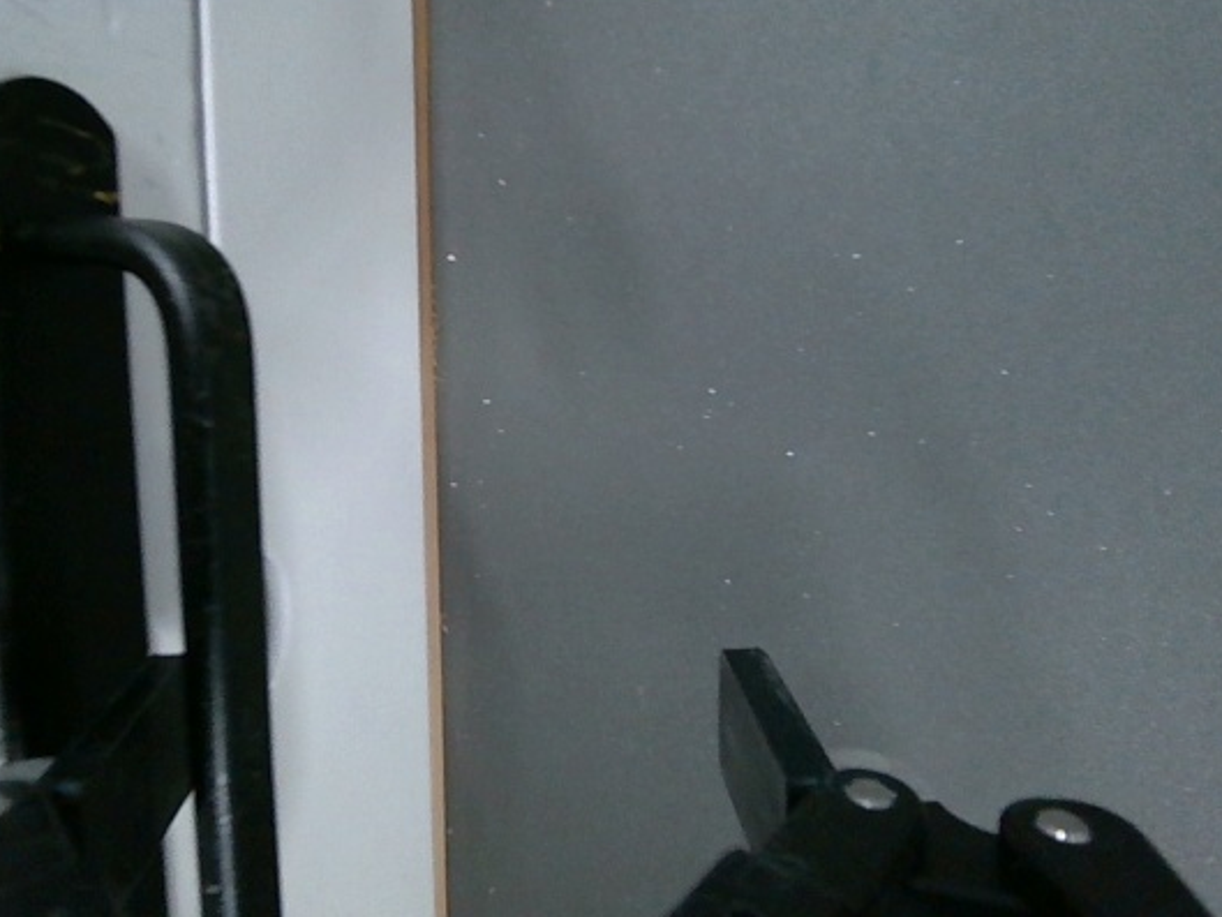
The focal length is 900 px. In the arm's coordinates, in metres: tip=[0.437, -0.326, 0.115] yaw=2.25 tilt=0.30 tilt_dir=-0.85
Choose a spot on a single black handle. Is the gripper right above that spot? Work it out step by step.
Single black handle: at (209, 504)
Where the gripper would land: (604, 528)
Offset right in the image ≈ -0.022 m
Offset up in the image ≈ 0.047 m
Image right, in the arm's axes = (cos(yaw), sin(yaw)) = (cos(2.25), sin(2.25)) = (-0.628, 0.778)
Image up, in the arm's axes = (-sin(yaw), cos(yaw)) = (-0.778, -0.628)
Move = offset right × image right + offset up × image up = -0.022 × (-0.628, 0.778) + 0.047 × (-0.778, -0.628) = (-0.023, -0.047) m
Goal = tip + move = (0.437, -0.326) + (-0.023, -0.047) = (0.414, -0.373) m
Distance to move = √((-0.023)² + (-0.047)²) = 0.052 m
Lined up (within 0.02 m)? 0.052 ≥ 0.02, so no
